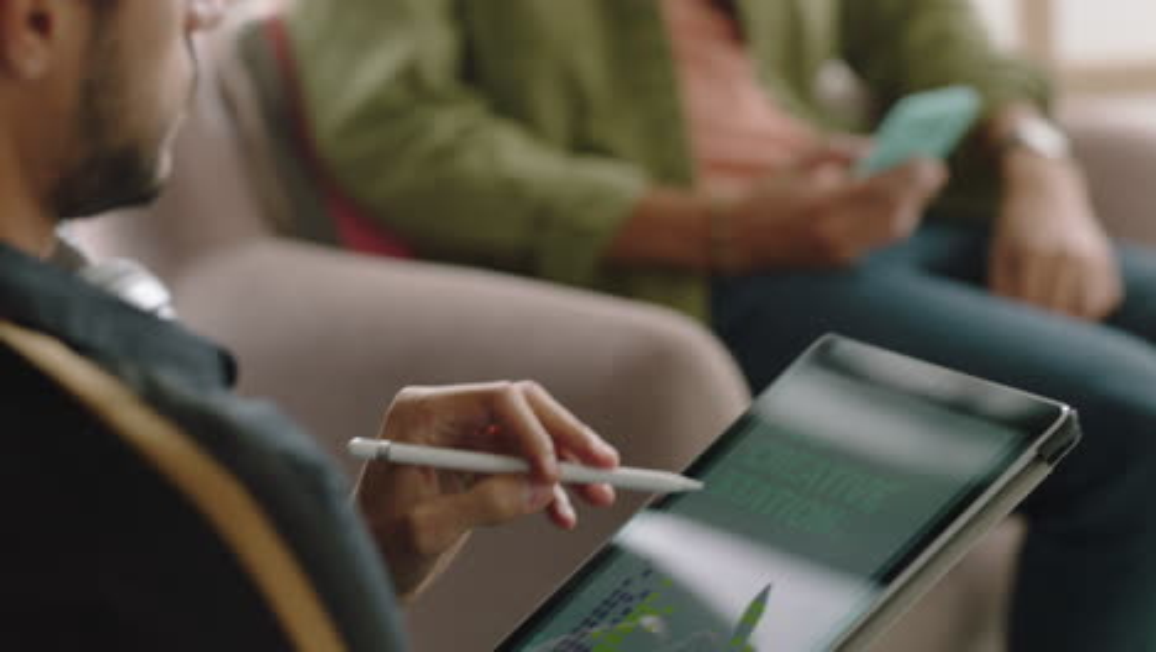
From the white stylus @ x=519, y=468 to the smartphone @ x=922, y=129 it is 0.8 m.
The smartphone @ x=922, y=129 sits 1.8 m from the camera.
